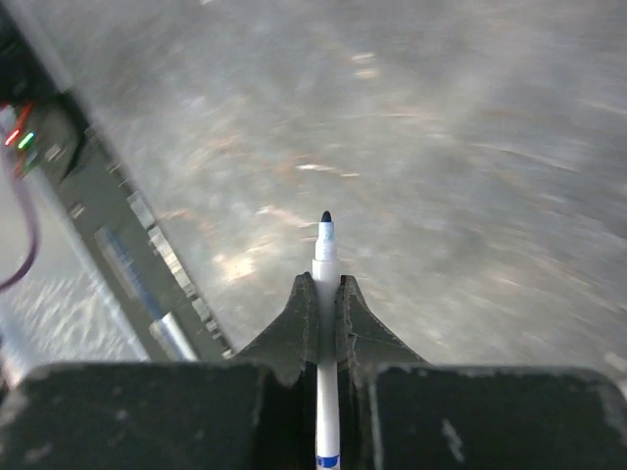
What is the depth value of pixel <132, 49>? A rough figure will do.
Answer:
Roughly 29cm.
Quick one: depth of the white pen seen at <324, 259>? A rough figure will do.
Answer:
Around 13cm.
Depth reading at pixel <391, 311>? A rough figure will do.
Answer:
Pixel <391, 311> sits about 22cm away.
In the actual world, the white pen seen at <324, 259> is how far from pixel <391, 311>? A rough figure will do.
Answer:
Just about 11cm.
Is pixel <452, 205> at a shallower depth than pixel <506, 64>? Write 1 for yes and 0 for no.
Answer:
0
